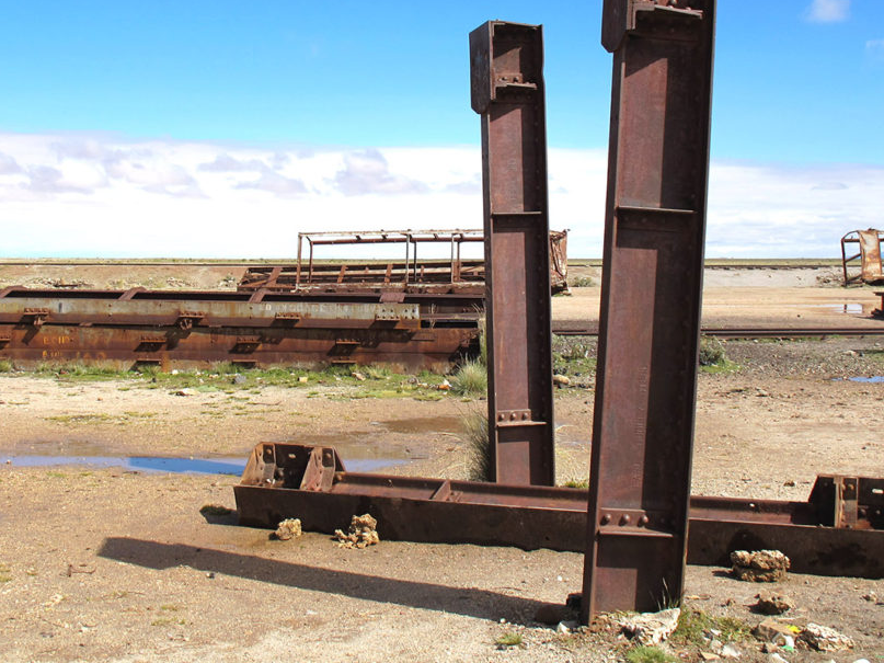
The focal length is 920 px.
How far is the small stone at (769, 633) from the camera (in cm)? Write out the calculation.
Edge pixels: (752, 628), (791, 640)
Physical size ≈ 18.7 cm
Apparent size = √((791 - 752)² + (640 - 628)²) = 41 px
Depth = focal length × physical size / apparent size = 920 × 18.7 / 41 = 419.6 cm
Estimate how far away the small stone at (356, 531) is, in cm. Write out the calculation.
Edge pixels: (333, 538), (379, 538)
Physical size ≈ 30.4 cm
Apparent size = 379 - 333 = 46 px
Depth = focal length × physical size / apparent size = 920 × 30.4 / 46 = 608.0 cm
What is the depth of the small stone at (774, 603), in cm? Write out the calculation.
Edge pixels: (749, 605), (794, 605)
Physical size ≈ 22.0 cm
Apparent size = 794 - 749 = 45 px
Depth = focal length × physical size / apparent size = 920 × 22.0 / 45 = 449.8 cm
